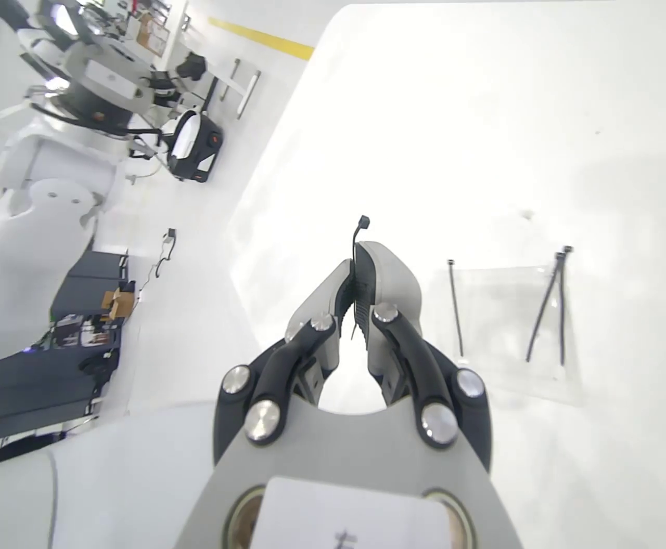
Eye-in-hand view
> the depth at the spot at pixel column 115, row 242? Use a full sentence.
The image puts the spot at pixel column 115, row 242 at a depth of 4.47 metres.
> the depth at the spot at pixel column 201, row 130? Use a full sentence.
The image puts the spot at pixel column 201, row 130 at a depth of 2.37 metres.
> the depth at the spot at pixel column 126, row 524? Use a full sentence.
The image puts the spot at pixel column 126, row 524 at a depth of 0.25 metres.
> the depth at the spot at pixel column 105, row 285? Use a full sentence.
The image puts the spot at pixel column 105, row 285 at a depth of 4.04 metres.
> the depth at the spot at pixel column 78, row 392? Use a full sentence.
The image puts the spot at pixel column 78, row 392 at a depth of 3.67 metres.
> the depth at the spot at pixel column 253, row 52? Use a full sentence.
The image puts the spot at pixel column 253, row 52 at a depth of 2.39 metres.
